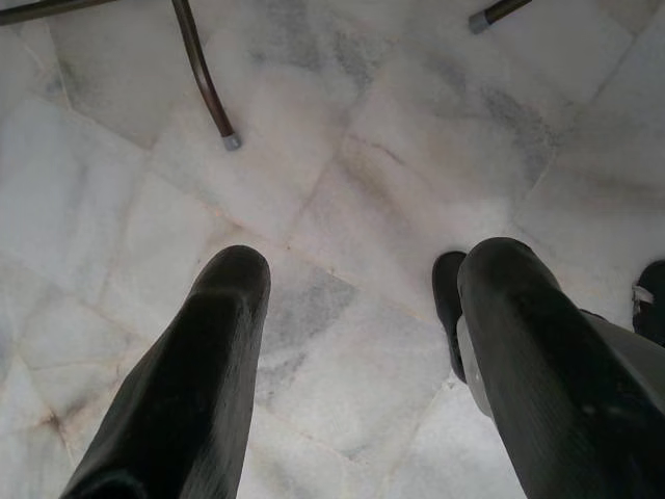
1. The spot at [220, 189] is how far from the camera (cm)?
~63.9 cm
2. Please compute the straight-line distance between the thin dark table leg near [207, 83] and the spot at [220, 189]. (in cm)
~15.3 cm
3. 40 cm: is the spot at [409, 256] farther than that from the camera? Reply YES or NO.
YES
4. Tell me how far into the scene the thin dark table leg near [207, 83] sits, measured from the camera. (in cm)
~55.9 cm
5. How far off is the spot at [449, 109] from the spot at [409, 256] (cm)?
~21.3 cm
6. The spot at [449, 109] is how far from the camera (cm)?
~59.2 cm
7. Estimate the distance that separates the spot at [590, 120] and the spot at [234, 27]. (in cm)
~52.5 cm
